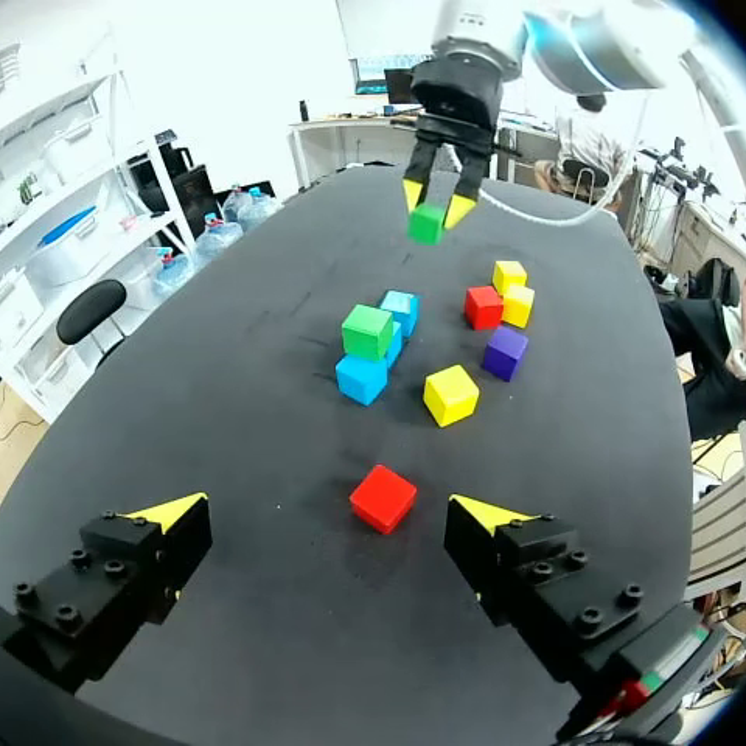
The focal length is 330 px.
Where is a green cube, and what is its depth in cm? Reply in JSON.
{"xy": [367, 327], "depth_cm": 23.6}
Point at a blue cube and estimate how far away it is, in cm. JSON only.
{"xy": [361, 376], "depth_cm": 24.5}
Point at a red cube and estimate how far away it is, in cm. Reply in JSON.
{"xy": [381, 501], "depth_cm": 18.4}
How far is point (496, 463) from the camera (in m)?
0.21
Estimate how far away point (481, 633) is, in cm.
13.9
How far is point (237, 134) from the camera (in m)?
2.00
